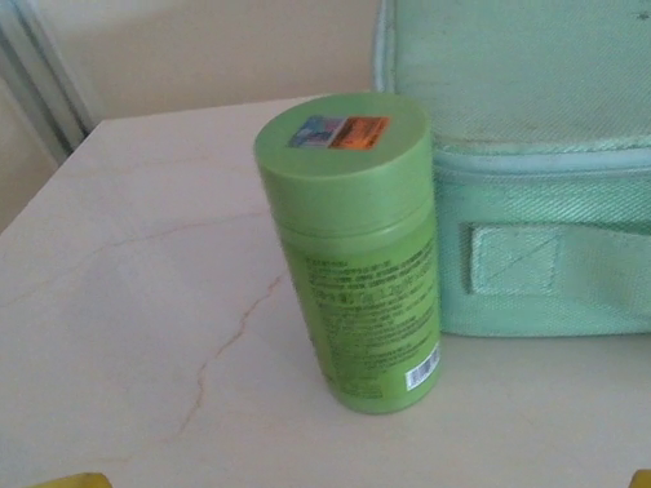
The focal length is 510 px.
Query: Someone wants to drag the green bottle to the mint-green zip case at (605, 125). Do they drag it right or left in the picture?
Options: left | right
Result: right
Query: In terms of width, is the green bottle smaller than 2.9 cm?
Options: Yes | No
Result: No
